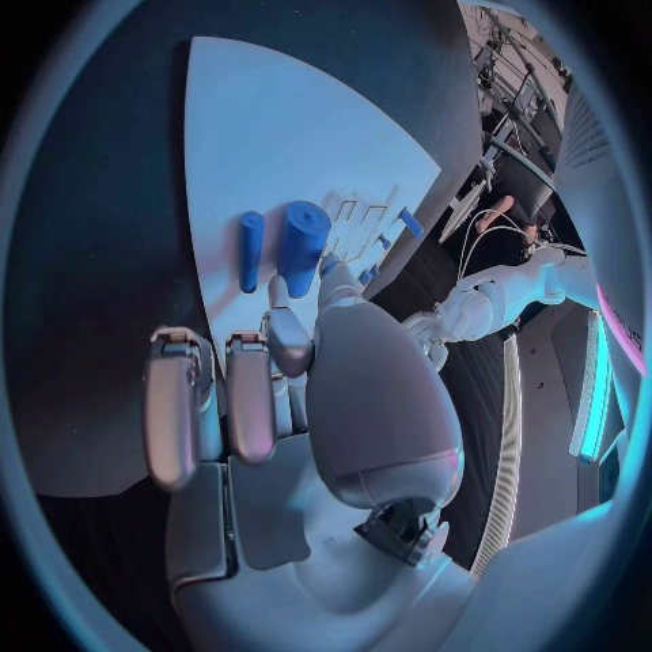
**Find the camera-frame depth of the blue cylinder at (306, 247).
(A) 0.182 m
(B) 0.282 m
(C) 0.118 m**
(C)

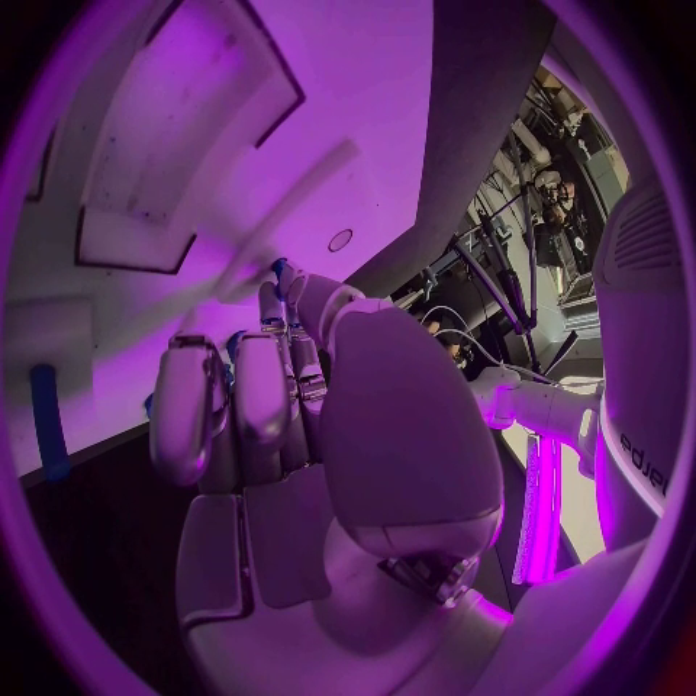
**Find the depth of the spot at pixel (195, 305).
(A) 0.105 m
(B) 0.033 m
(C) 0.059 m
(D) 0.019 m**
(A)

